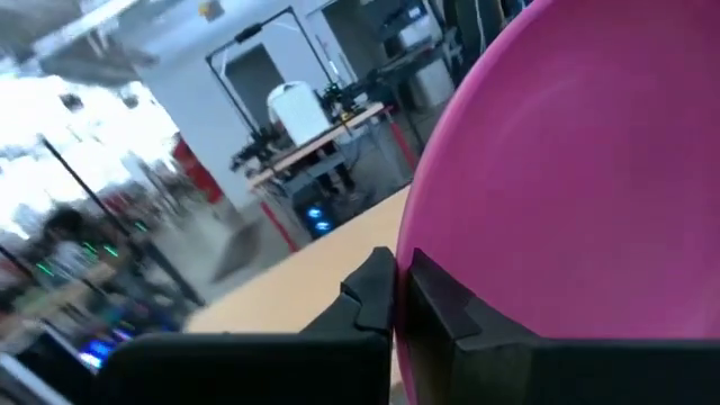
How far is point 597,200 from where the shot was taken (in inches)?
5.37

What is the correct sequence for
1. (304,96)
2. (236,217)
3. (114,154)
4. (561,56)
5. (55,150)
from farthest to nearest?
(236,217), (114,154), (55,150), (304,96), (561,56)

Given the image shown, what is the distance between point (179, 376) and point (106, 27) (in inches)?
192.28

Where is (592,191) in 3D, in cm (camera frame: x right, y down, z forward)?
(8.6, -0.5, 13.5)

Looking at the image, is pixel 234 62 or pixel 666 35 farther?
pixel 234 62

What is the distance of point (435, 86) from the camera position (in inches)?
143.39

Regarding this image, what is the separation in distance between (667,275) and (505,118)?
0.323 ft

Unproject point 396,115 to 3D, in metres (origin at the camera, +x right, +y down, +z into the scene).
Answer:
(0.315, -0.856, 3.437)

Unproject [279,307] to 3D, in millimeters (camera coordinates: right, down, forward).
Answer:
(-224, 272, 974)

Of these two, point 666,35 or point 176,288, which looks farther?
point 176,288

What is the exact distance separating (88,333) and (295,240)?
1562 millimetres

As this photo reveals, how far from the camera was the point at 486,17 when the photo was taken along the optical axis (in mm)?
3238

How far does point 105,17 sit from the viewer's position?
11.080 feet

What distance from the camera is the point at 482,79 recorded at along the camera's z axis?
0.336 feet

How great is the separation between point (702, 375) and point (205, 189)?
4.769m

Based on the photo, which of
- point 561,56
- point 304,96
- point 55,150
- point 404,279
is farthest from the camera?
point 55,150

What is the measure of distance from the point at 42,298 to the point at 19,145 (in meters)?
1.684

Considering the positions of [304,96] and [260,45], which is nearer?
[304,96]

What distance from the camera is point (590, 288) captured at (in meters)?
0.141

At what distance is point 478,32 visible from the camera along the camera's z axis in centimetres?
332.7

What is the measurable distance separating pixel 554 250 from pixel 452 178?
0.053 metres

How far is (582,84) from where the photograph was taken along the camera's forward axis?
127mm

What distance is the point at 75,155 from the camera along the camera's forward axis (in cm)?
371.1
